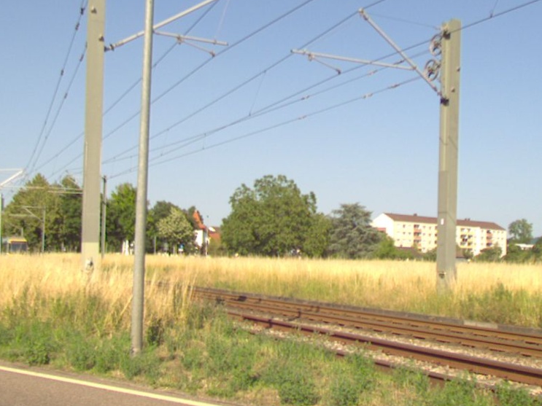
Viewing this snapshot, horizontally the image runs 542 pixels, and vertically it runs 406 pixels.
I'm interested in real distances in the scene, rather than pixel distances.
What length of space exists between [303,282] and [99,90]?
10803 millimetres

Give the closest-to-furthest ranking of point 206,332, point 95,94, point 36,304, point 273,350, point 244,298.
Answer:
1. point 273,350
2. point 206,332
3. point 36,304
4. point 95,94
5. point 244,298

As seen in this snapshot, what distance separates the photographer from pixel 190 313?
38.2 feet

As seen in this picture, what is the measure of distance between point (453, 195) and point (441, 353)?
28.7 ft

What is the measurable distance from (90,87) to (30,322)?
4877mm

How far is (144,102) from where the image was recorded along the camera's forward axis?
919cm

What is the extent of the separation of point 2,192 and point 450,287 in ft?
140

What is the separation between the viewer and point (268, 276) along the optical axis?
26.1 meters

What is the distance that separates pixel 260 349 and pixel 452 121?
455 inches

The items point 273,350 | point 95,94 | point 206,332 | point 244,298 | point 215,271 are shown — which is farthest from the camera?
point 215,271

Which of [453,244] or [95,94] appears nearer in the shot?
[95,94]

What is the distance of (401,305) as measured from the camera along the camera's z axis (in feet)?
60.8

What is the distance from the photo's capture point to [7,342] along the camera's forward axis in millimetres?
10417

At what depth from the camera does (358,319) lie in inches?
705

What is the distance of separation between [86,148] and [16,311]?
346cm

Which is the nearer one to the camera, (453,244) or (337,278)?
(453,244)

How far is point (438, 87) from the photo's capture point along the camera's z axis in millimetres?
18952

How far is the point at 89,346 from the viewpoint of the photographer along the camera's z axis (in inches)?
345

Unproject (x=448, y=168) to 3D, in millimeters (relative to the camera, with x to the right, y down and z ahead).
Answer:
(4436, -837, 18470)

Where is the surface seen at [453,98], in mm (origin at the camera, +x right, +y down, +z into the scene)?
(4604, -2546, 18695)

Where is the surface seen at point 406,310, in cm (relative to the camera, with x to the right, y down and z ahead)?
(340, 263, 1825)

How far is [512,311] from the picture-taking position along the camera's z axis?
15228 mm

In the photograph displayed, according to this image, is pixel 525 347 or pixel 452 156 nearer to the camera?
pixel 525 347
